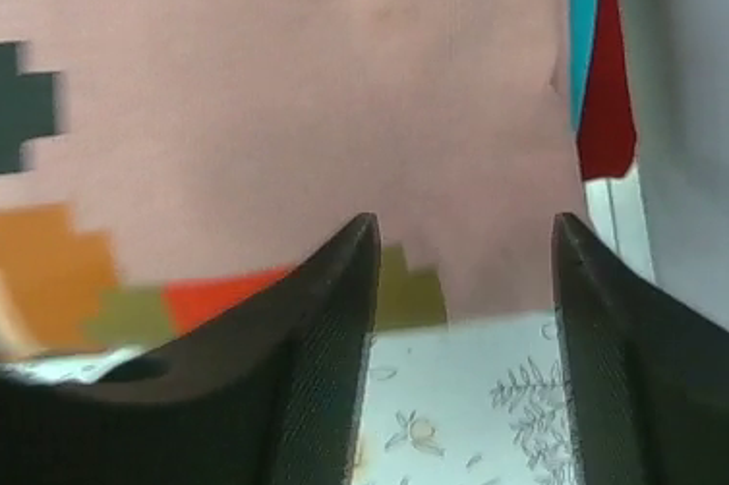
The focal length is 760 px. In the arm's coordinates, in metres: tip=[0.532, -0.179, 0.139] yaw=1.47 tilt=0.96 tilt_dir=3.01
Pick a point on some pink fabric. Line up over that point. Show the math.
Pink fabric: pixel (252, 99)
Spot straight below the gripper: (458, 223)
Gap right in the image ~ -0.050 m
Gap up in the image ~ 0.030 m
Image right, in the arm's axes = (cos(yaw), sin(yaw)) = (cos(1.47), sin(1.47)) = (0.101, 0.995)
Image up, in the arm's axes = (-sin(yaw), cos(yaw)) = (-0.995, 0.101)
Move = gap right * image right + gap up * image up = -0.050 * (0.101, 0.995) + 0.030 * (-0.995, 0.101) = (-0.035, -0.047) m
Goal = tip + move = (0.532, -0.179) + (-0.035, -0.047) = (0.497, -0.226) m
Distance to move = sqrt((-0.035)**2 + (-0.047)**2) = 0.059 m
Already lined up (within 0.02 m)? 0.059 >= 0.02, so no
